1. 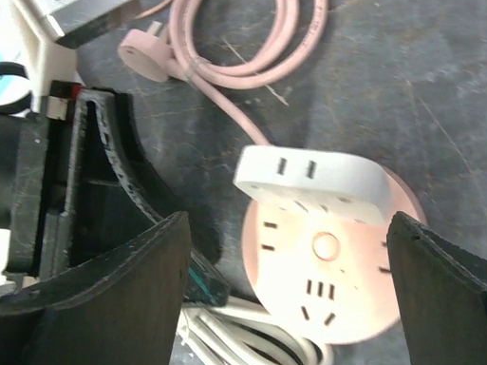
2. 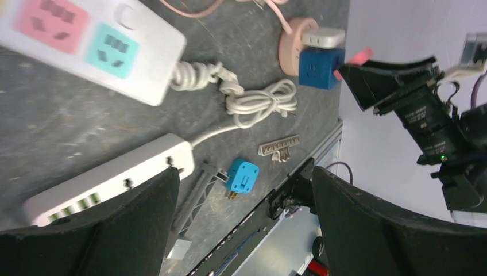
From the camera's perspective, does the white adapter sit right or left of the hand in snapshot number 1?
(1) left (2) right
2
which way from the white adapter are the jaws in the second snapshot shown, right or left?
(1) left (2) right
2
